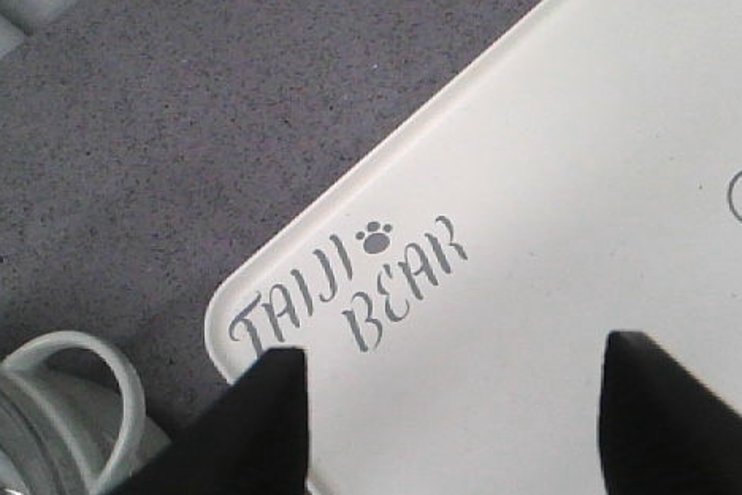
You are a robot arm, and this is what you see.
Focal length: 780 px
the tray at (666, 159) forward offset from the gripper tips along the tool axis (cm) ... 30.5
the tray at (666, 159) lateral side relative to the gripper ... right
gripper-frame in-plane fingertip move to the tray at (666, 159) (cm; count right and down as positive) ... (12.4, 6.9)
